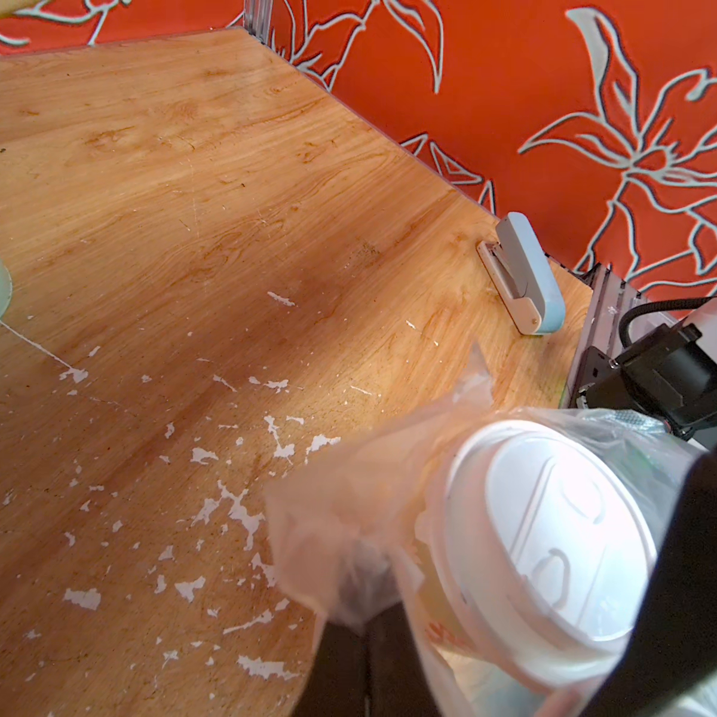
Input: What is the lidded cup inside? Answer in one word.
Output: Bag
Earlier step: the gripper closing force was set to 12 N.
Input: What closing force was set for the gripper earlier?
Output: 12 N
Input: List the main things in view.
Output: A stapler, a lidded cup in a plastic bag, a worn wooden tabletop, a red floral wall, and some black equipment.
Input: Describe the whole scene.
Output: A wooden surface with worn, chipped patches stands against a red wall decorated with pale flower outlines. A gripper is at a clear plastic bag that holds a cup with a white lid. A small stapler sits farther back near the wall, with some dark equipment at the right.
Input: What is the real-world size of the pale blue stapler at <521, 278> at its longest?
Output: 151 mm
